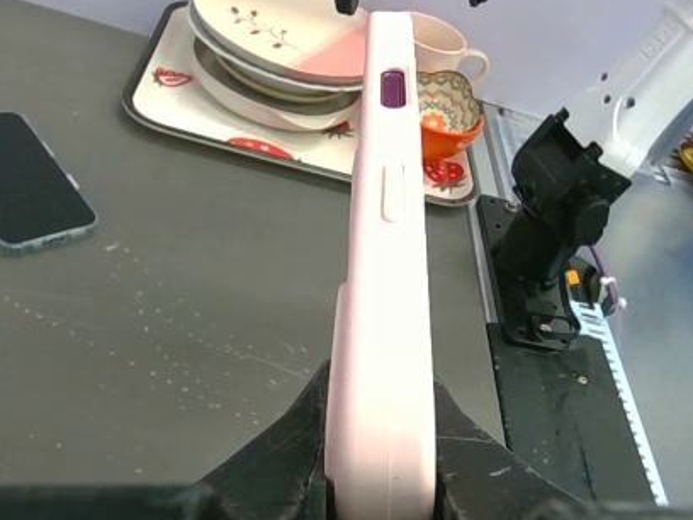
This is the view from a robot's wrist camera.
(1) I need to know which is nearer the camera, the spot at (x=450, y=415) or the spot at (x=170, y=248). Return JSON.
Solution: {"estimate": "spot at (x=450, y=415)"}
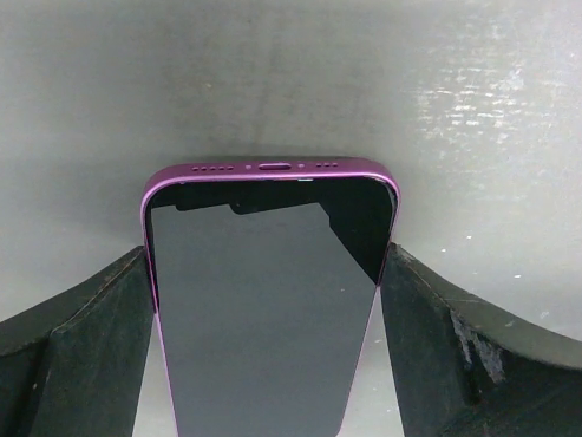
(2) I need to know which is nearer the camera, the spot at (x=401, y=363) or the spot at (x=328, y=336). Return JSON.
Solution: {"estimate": "spot at (x=401, y=363)"}
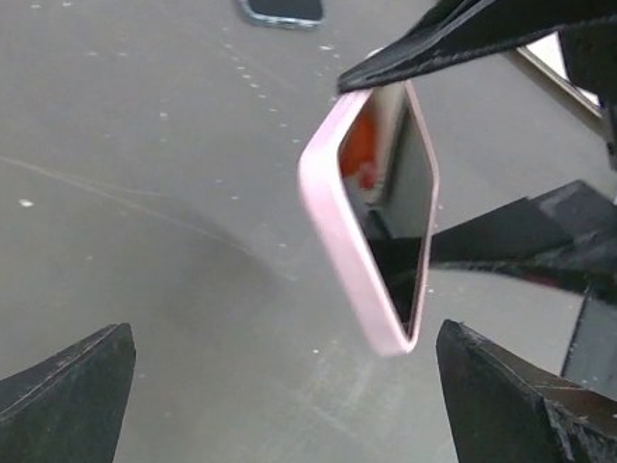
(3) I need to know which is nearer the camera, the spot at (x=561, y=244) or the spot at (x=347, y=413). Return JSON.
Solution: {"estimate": "spot at (x=561, y=244)"}
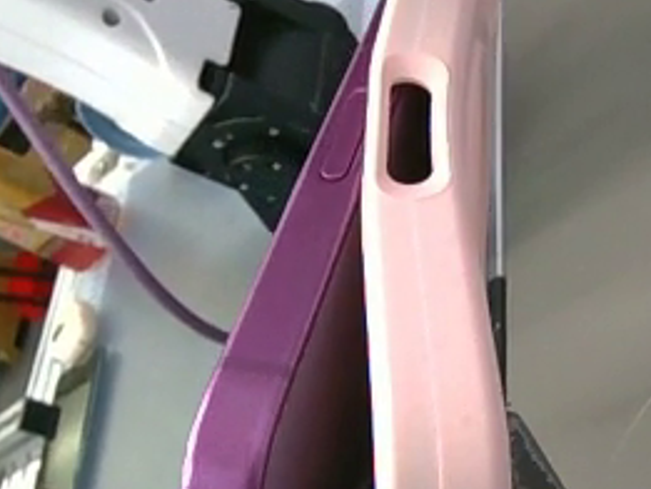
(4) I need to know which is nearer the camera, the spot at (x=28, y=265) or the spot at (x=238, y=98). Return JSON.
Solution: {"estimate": "spot at (x=238, y=98)"}
